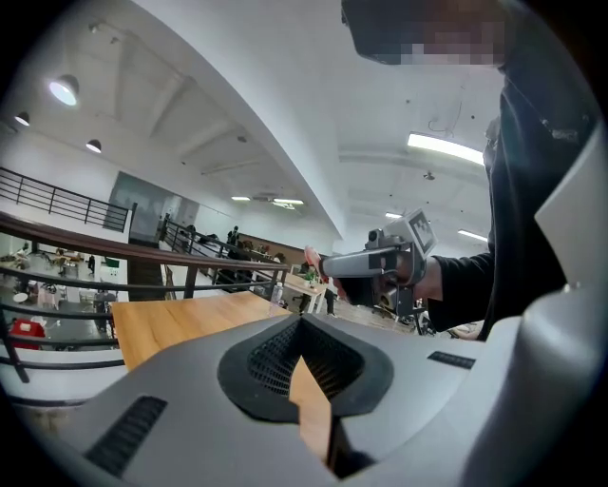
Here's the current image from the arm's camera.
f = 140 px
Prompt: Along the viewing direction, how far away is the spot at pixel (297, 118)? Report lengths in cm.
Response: 121.2 centimeters or so.

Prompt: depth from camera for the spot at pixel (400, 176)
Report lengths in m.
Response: The spot at pixel (400, 176) sits about 2.465 meters away.

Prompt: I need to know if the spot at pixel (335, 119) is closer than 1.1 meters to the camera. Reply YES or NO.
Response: NO

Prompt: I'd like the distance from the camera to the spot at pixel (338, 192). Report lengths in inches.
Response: 117.3 inches.

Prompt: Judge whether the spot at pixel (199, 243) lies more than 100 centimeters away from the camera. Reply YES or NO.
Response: YES

